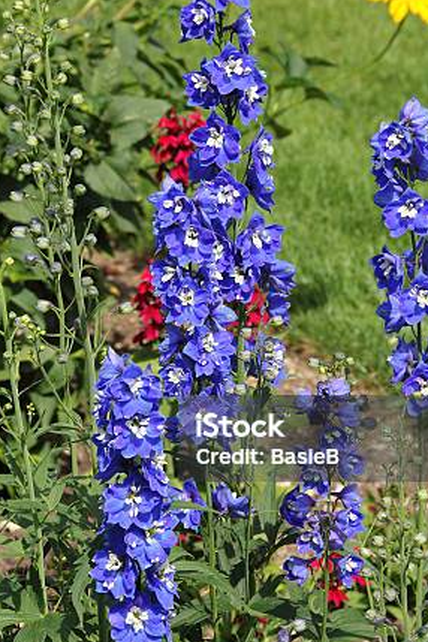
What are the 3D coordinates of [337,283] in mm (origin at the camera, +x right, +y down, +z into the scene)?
(494, -150, 5534)

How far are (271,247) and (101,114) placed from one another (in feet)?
6.70

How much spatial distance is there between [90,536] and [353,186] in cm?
396

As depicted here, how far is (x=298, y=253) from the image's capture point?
18.9ft

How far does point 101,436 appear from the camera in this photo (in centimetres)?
227

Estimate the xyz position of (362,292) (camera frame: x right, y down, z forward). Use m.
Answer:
(0.59, -0.11, 5.49)

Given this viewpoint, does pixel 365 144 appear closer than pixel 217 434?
No

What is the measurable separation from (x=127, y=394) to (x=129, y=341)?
116 inches

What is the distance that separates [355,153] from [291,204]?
0.69 m

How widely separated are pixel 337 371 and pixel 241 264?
29cm

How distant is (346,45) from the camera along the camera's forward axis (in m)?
8.12

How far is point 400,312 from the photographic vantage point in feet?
7.93

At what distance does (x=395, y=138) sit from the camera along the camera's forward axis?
2.39 m

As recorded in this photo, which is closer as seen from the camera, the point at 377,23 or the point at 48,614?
the point at 48,614

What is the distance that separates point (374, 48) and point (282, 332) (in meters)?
3.36

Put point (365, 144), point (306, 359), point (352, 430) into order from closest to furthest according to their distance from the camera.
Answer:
1. point (352, 430)
2. point (306, 359)
3. point (365, 144)

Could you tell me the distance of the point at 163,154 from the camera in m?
4.32

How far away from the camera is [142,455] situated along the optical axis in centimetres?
221

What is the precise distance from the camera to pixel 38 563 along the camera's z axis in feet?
8.56

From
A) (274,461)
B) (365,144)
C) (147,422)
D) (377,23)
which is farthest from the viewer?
(377,23)

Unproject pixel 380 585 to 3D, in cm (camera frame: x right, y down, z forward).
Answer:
(29, 46, 242)

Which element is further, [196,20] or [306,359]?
[306,359]

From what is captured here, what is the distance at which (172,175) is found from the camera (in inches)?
167
